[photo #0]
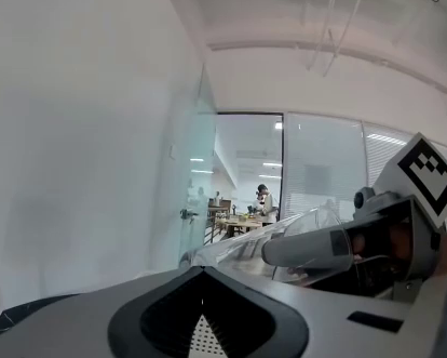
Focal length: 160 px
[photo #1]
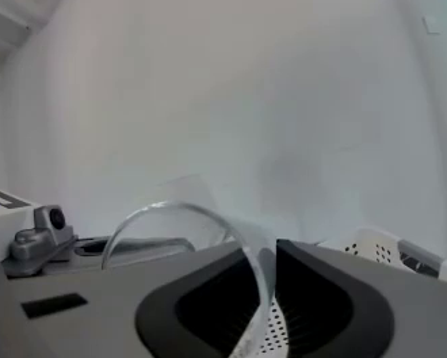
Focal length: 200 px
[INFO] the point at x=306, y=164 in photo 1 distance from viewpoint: 65 cm
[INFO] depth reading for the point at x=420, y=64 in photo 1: 48 cm
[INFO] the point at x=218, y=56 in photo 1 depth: 65 cm
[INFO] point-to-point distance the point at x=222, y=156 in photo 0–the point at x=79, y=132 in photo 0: 280 cm
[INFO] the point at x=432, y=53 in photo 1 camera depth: 46 cm
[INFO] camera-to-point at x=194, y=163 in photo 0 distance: 144 cm
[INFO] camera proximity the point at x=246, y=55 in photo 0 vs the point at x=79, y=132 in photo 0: the point at x=79, y=132 in photo 0
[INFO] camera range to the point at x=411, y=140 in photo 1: 56 cm
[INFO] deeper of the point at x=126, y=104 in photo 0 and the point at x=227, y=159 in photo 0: the point at x=227, y=159 in photo 0
